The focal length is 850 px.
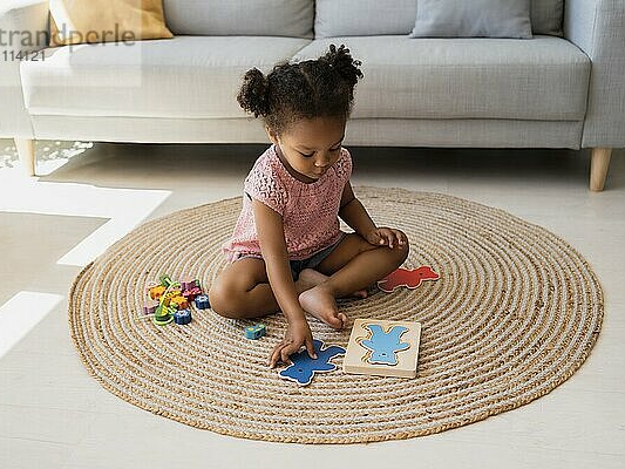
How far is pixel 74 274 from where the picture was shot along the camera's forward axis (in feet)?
6.98

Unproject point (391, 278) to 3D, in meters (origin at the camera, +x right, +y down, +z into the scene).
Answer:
(0.19, 0.11, 2.03)

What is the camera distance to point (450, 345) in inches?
68.4

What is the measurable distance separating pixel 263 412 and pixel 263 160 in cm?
56

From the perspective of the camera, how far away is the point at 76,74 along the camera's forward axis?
2699 millimetres

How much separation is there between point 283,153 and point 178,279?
502 mm

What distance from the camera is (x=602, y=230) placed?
2303 millimetres

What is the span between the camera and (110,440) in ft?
4.85

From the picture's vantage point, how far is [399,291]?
1.98 metres

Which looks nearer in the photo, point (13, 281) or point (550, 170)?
point (13, 281)

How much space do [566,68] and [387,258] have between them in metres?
0.97

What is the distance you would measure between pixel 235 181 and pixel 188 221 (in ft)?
1.31

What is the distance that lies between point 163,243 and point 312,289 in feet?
1.95

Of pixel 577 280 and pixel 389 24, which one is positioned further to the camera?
pixel 389 24

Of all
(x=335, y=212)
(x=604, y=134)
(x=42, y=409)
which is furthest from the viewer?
(x=604, y=134)

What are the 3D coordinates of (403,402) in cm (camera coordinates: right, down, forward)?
(17, 31, 155)

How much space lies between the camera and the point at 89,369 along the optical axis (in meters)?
1.68

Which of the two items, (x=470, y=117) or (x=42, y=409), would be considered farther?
(x=470, y=117)

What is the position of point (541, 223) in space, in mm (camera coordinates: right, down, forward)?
(641, -31, 2370)

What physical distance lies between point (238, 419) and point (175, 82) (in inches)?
55.8

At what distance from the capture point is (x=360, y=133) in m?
2.66

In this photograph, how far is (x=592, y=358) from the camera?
168 cm

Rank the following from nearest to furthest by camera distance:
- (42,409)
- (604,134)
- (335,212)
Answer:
(42,409), (335,212), (604,134)
